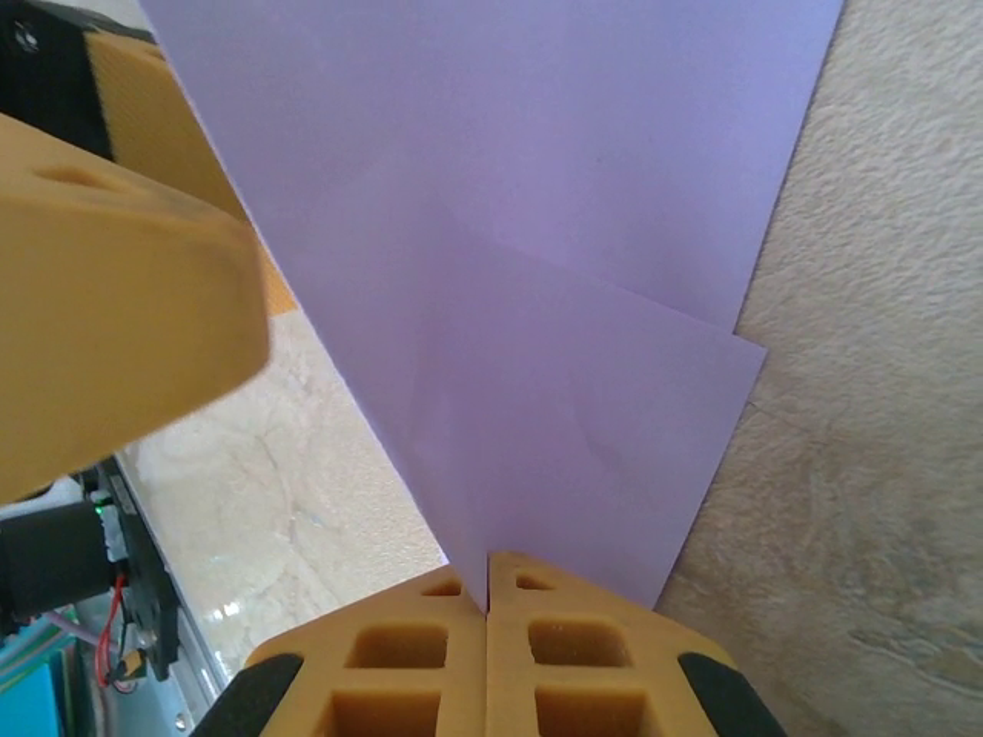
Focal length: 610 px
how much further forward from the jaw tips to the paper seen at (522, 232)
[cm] Still 2.9 cm.
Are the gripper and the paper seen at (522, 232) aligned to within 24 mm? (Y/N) N
